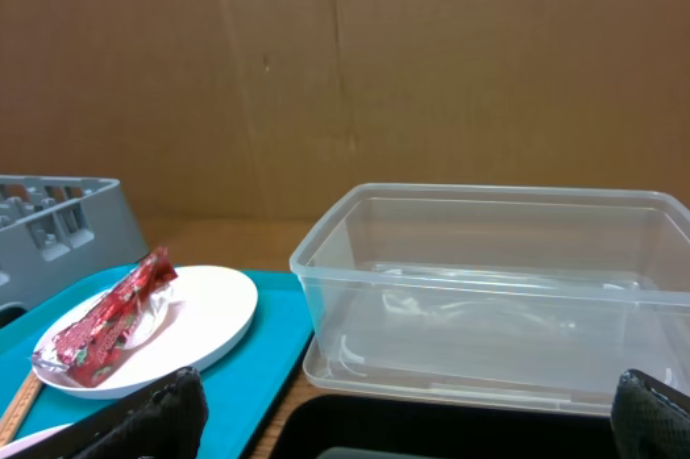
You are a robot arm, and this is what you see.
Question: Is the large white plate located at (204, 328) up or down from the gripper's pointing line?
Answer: Shift down.

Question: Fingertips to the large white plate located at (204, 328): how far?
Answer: It's 14.7 in.

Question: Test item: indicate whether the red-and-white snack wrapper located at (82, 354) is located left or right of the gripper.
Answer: I'd say left.

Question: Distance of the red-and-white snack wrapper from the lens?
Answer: That's 13.2 in.

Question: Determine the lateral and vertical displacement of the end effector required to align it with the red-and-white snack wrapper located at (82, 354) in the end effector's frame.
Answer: Move 10.2 in left and 6.0 in down.

